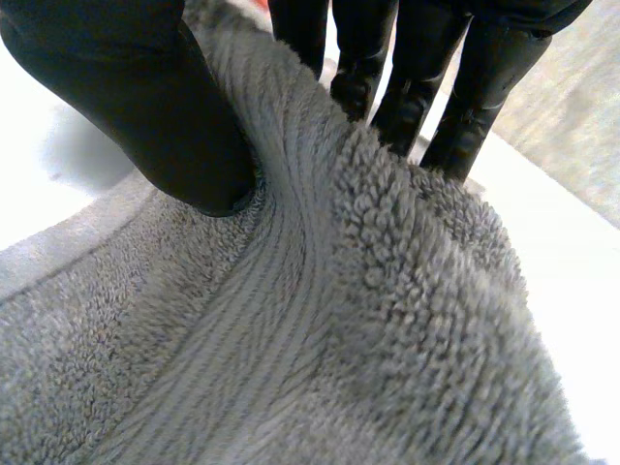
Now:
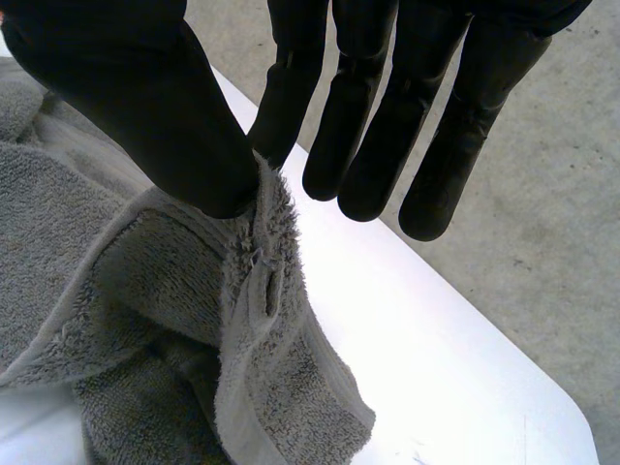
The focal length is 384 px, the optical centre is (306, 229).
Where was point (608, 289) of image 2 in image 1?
out of view
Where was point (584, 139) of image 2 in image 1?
out of view
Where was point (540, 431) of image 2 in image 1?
out of view
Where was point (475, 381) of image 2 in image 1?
out of view
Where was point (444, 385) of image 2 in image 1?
out of view
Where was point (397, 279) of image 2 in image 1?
out of view
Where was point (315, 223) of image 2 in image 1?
[568, 228]
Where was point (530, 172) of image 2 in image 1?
out of view
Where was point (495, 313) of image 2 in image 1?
out of view
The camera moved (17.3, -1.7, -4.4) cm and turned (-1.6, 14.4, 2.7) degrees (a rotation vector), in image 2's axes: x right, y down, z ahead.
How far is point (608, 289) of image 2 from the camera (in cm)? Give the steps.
Match in image 1: out of view, so can't triangulate
Depth by eye ≈ 56.5 cm
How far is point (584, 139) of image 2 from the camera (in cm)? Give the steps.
Match in image 1: out of view, so can't triangulate
Depth by eye ≈ 54.1 cm
